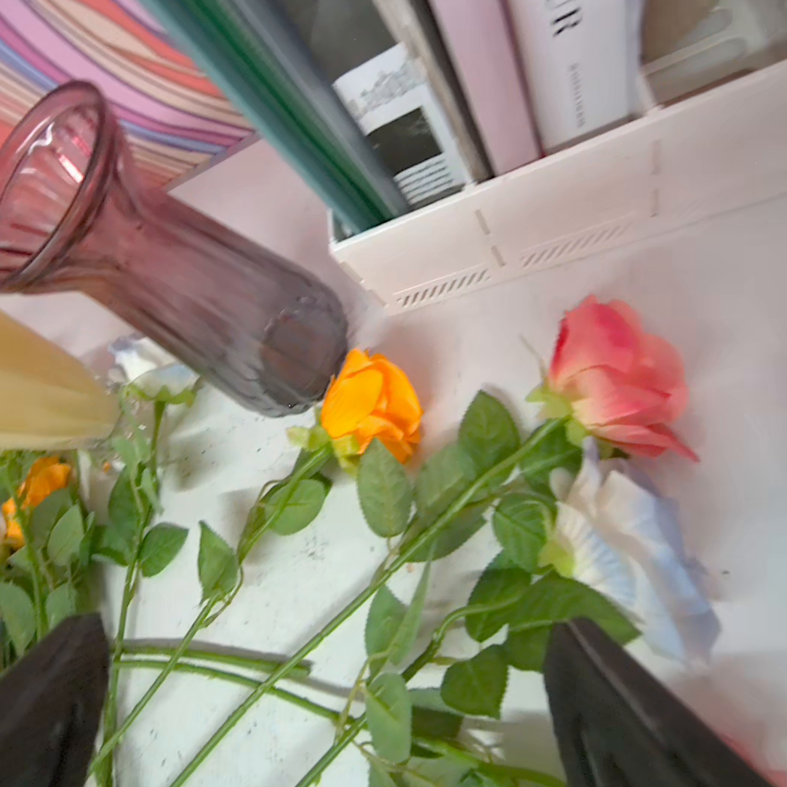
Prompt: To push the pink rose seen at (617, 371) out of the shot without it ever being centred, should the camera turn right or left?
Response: left

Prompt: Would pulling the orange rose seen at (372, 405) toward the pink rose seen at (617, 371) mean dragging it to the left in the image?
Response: no

